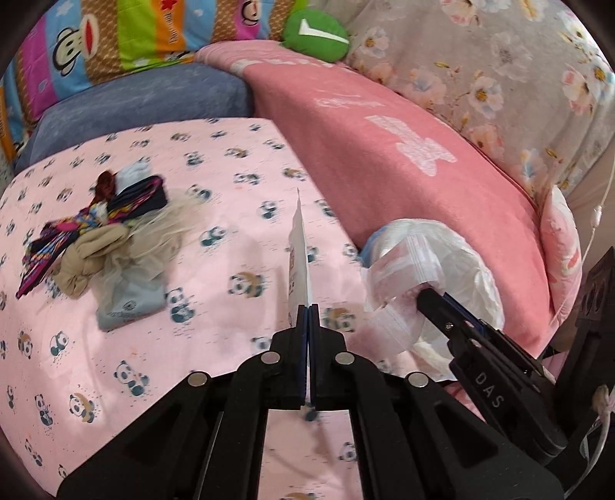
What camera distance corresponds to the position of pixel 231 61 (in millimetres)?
607

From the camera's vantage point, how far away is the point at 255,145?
0.380 m

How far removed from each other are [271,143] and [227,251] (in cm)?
24.5

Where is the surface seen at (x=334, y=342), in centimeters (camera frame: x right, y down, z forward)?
(1.1, 3.8, 9.3)

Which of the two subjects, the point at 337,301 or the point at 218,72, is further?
the point at 218,72

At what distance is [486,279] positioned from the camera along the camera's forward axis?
0.332m

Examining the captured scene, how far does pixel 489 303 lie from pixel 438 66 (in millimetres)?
970

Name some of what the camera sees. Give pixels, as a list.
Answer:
- white hotel packet (299, 262)

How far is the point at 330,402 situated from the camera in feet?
0.218

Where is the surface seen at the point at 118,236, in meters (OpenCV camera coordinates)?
(-0.169, -0.012, 0.161)

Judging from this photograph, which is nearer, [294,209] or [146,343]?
[146,343]

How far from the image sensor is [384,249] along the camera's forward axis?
0.954 ft

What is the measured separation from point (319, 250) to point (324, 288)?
5.0 centimetres

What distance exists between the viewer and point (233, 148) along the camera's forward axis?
35.6 cm

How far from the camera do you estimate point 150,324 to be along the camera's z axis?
0.586 ft

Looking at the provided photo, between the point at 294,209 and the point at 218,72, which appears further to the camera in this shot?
the point at 218,72

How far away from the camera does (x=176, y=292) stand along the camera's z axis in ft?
0.672

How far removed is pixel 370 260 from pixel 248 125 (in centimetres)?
35.0
